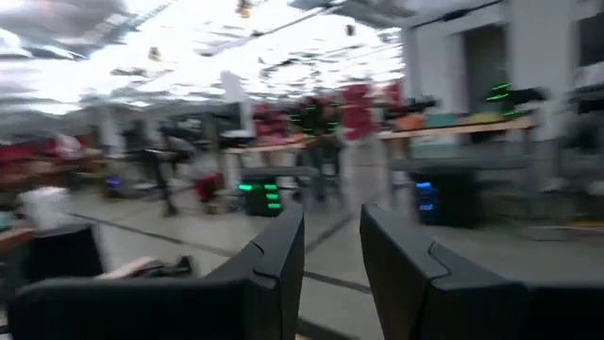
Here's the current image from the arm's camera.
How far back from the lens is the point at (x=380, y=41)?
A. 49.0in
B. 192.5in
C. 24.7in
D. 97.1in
B.
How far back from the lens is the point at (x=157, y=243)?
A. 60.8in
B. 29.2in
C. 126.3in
C.
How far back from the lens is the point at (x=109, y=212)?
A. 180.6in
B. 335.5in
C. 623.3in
A.
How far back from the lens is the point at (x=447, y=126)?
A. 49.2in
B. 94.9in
B.
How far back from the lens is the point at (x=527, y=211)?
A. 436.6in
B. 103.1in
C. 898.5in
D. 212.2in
B.
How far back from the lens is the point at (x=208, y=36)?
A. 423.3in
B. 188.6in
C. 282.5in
B.
